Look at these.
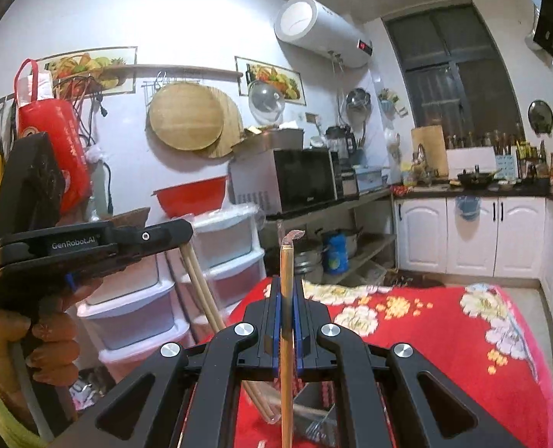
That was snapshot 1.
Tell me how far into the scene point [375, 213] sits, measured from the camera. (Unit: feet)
5.9 ft
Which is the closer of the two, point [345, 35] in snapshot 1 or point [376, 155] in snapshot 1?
point [345, 35] in snapshot 1
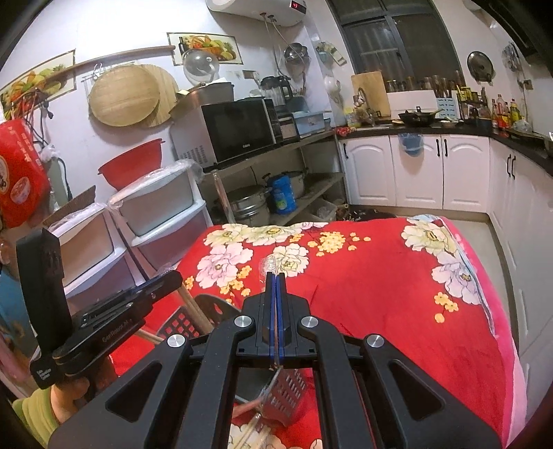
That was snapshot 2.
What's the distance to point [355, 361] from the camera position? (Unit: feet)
0.2 ft
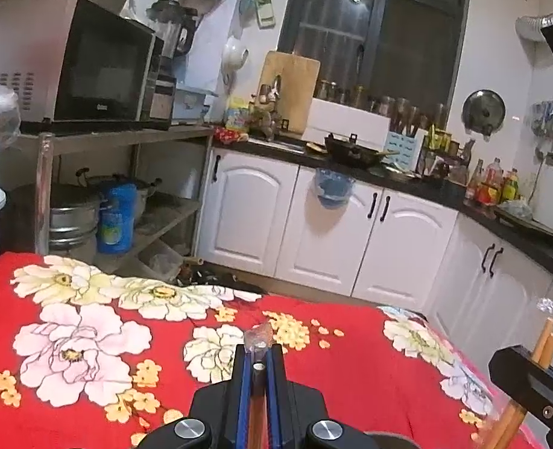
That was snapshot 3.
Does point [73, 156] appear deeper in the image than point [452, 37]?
nope
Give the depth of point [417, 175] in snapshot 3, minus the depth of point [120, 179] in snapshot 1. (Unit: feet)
4.0 ft
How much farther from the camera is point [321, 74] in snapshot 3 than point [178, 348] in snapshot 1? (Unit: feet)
7.1 ft
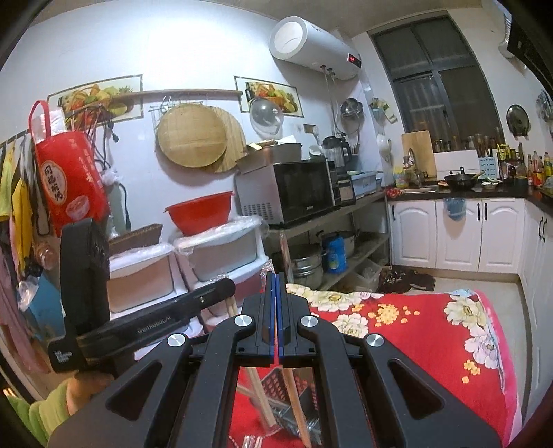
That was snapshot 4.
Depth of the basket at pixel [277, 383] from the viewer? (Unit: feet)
1.0 ft
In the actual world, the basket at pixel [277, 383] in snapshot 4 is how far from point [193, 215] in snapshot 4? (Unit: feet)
2.0 ft
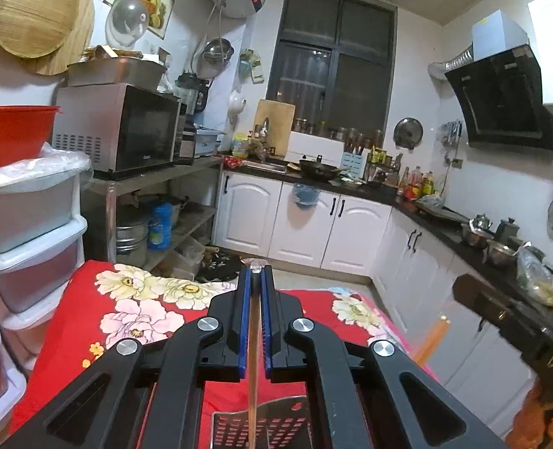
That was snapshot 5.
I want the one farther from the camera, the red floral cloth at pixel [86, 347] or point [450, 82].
point [450, 82]
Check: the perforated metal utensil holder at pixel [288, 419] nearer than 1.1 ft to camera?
yep
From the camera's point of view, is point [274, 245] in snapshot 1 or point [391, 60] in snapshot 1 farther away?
point [391, 60] in snapshot 1
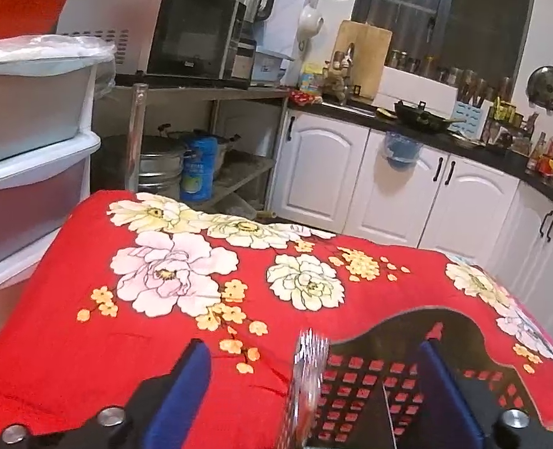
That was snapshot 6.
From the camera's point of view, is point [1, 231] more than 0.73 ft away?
yep
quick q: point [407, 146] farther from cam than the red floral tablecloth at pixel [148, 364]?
yep
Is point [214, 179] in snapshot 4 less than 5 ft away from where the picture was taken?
yep
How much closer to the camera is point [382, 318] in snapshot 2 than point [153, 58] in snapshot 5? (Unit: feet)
1.2 ft
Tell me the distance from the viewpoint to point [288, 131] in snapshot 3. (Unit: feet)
7.2 ft
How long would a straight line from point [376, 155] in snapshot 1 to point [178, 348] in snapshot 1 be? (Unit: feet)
7.1 ft
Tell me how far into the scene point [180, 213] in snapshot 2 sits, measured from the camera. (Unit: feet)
2.4 ft
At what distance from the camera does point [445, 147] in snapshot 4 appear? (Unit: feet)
4.8 ft
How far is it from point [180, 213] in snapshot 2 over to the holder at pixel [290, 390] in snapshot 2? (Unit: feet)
2.3 ft
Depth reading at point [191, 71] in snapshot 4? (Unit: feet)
3.1 ft
